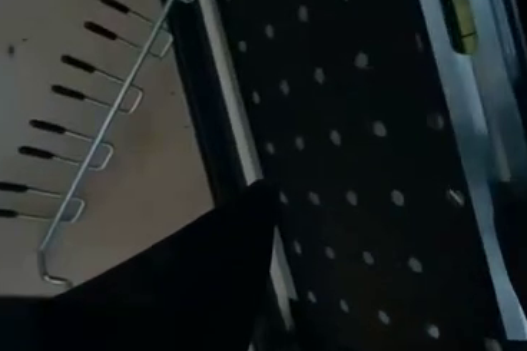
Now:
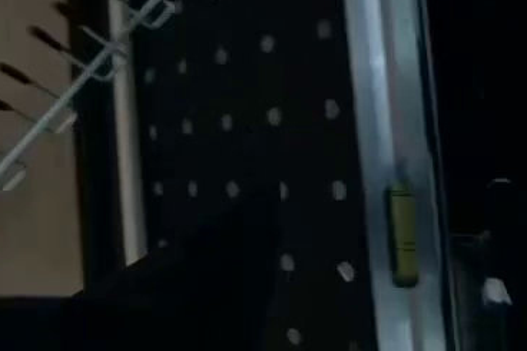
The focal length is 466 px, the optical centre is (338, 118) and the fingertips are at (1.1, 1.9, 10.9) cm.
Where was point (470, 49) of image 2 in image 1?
out of view
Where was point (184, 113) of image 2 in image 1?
[264, 20]
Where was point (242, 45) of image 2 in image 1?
out of view
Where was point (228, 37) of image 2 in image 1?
out of view
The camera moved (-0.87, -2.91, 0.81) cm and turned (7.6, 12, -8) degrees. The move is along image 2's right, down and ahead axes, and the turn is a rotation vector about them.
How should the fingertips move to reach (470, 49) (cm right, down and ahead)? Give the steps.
In image 1: out of view, so can't triangulate
Depth ≈ 15.0 cm
Right of the camera = (x − centre x) × depth ÷ focal length = (470 − 338) × 15.0 ÷ 466 = 4.2 cm
Down from the camera = (y − centre y) × depth ÷ focal length = (49 − 118) × 15.0 ÷ 466 = -2.2 cm
Offset = (right, down, depth) − fingertips = (4.2, -2.2, 15.0) − (1.1, 1.9, 10.9) = (3.1, -4.1, 4.1) cm
Would closing now pinch that exact spot? no
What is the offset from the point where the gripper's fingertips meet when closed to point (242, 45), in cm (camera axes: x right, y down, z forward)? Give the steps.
In image 1: out of view, so can't triangulate
Depth ≈ 21.8 cm
Right of the camera = (x − centre x) × depth ÷ focal length = (242 − 338) × 21.8 ÷ 466 = -4.5 cm
Down from the camera = (y − centre y) × depth ÷ focal length = (45 − 118) × 21.8 ÷ 466 = -3.4 cm
Offset = (right, down, depth) − fingertips = (-4.5, -3.4, 21.8) − (1.1, 1.9, 10.9) = (-5.6, -5.3, 10.9) cm
Would closing now pinch that exact spot? no
